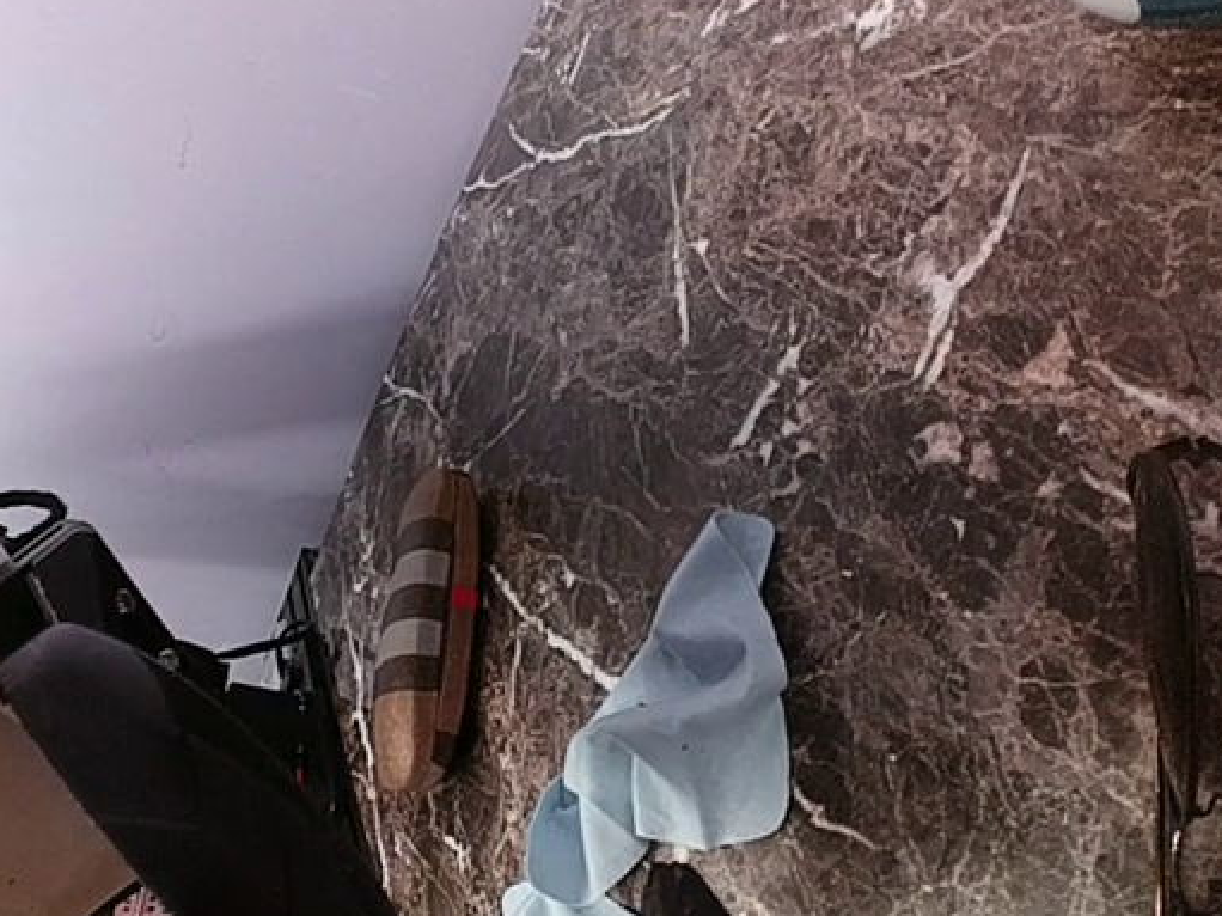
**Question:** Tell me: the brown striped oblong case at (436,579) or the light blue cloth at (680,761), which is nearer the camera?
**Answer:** light blue cloth

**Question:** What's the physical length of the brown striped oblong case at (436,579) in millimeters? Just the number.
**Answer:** 150

